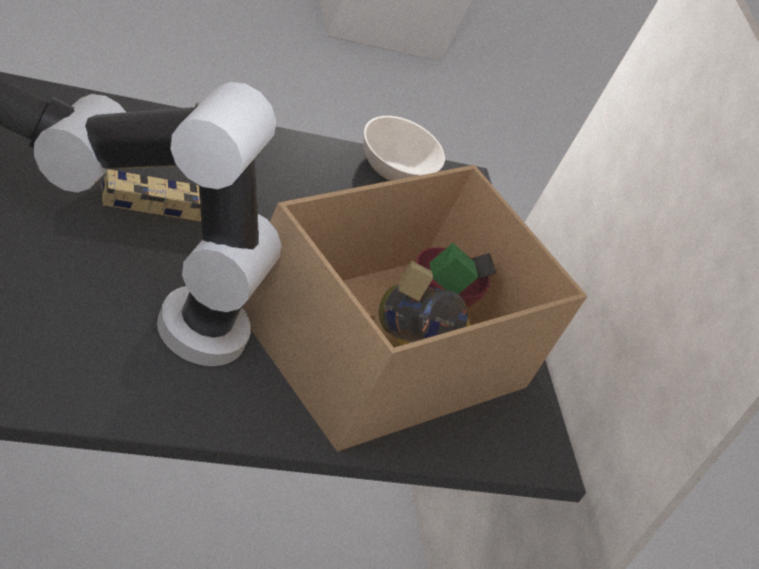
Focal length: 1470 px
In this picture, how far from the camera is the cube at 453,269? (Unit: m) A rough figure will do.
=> ~2.2 m
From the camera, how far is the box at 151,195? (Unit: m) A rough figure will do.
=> ~2.3 m
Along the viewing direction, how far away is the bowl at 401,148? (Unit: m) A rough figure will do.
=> ~2.7 m
